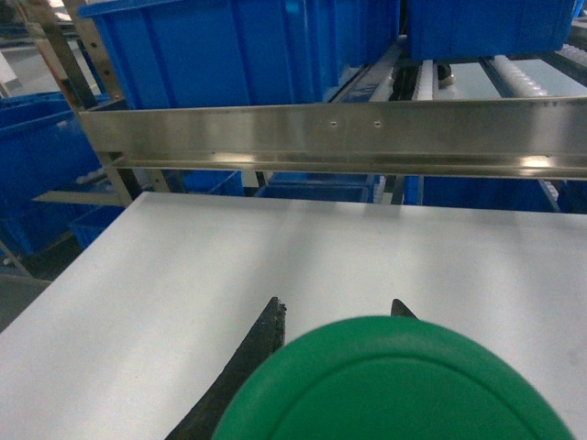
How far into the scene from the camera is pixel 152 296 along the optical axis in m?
0.509

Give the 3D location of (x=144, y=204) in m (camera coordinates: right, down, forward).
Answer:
(-0.300, -0.040, 0.698)

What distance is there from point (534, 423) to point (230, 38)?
0.510m

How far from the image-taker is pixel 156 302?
49.8 cm

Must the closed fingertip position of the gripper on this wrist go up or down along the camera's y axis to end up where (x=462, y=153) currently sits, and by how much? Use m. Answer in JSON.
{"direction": "up", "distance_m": 0.112}

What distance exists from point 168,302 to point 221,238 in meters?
0.130

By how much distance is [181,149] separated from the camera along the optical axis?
0.593m

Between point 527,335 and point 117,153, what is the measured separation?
2.278 feet

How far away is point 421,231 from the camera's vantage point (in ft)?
1.712

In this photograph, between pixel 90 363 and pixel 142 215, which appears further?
pixel 142 215

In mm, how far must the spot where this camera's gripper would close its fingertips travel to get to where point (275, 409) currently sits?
35

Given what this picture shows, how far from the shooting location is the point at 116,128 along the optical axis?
61.4 cm

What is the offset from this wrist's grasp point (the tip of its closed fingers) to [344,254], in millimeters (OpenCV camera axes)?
(51, 17, 410)

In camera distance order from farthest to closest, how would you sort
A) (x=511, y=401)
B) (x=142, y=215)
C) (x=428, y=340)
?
1. (x=142, y=215)
2. (x=428, y=340)
3. (x=511, y=401)

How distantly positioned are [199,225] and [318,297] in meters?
0.265

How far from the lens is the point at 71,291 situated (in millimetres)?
544

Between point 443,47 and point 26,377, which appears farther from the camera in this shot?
point 443,47

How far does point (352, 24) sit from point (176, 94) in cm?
37.1

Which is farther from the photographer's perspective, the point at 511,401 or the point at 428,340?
the point at 428,340

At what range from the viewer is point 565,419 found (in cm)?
30.9

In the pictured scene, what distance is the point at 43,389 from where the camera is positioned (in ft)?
1.387

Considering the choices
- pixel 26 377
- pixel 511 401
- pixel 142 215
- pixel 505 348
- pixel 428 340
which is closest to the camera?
pixel 511 401

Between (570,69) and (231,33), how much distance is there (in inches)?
24.35

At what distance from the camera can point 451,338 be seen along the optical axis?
0.231 ft

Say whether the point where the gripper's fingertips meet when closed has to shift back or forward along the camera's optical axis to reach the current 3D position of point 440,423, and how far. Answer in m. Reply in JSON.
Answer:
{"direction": "back", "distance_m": 0.036}

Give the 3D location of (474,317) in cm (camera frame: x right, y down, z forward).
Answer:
(19.3, 10.3, 40.6)

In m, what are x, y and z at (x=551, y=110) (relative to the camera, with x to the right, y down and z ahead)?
(0.273, -0.126, 0.397)
